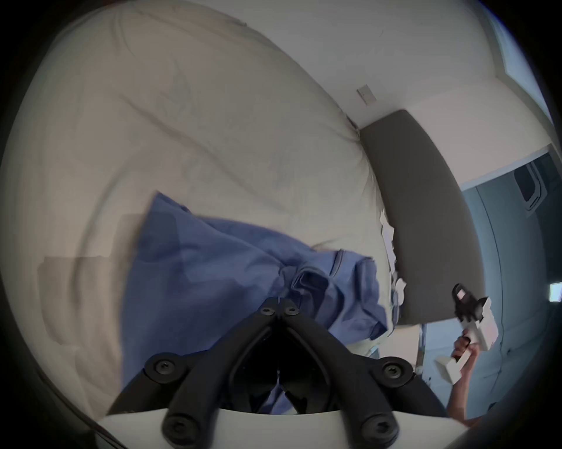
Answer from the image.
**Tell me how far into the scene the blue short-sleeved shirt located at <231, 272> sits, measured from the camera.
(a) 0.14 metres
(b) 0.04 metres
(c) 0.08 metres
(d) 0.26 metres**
a

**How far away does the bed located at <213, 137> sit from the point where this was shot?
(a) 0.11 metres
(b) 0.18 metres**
b

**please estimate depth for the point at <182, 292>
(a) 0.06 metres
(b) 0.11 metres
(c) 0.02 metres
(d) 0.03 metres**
b

